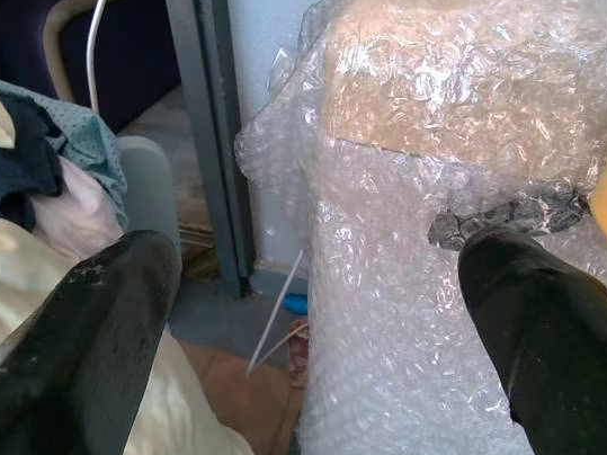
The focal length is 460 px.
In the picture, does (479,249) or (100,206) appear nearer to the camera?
(479,249)

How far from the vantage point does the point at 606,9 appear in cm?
14.4

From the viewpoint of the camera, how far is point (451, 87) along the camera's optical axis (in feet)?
0.544

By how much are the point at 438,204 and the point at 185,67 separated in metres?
0.690

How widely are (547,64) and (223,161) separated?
2.489 ft

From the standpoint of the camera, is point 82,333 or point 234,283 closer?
point 82,333

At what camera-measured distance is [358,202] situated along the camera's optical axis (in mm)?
203

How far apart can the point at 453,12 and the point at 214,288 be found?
0.951 m

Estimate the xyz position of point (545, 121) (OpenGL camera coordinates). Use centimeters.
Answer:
(8.3, 3.6, -15.7)

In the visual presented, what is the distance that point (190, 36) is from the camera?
0.732 metres

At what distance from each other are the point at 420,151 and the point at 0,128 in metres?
0.234

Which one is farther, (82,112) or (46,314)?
(82,112)

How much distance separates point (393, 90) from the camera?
0.176m

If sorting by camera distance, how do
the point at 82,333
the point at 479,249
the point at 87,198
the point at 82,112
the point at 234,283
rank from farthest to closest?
the point at 234,283, the point at 82,112, the point at 87,198, the point at 479,249, the point at 82,333

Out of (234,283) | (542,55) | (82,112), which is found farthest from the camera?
(234,283)

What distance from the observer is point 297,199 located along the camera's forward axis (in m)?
0.241

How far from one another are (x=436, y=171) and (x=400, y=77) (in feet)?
0.128

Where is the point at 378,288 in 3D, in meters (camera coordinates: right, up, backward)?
(0.036, -0.029, -0.216)

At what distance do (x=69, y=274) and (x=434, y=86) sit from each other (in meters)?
0.141

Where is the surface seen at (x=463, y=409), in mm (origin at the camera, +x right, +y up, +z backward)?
(79, -89, -224)

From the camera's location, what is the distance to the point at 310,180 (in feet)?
0.701

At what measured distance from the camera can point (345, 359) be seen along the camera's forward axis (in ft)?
0.837

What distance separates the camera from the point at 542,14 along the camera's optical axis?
151mm
